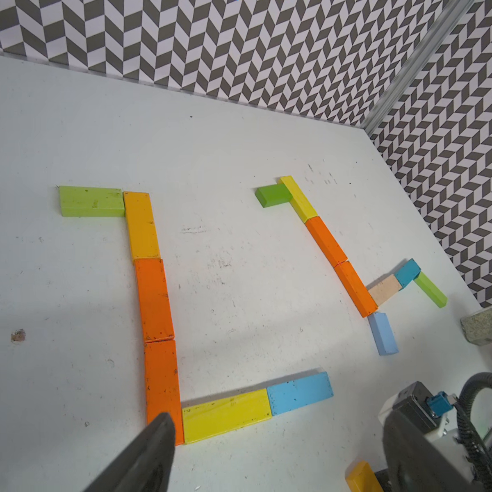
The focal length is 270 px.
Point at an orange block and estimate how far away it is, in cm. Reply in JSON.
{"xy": [162, 393], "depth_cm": 25.5}
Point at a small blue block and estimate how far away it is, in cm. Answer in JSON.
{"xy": [379, 320], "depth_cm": 43.5}
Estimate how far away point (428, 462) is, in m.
0.068
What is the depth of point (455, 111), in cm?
66.3
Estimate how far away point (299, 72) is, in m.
0.594
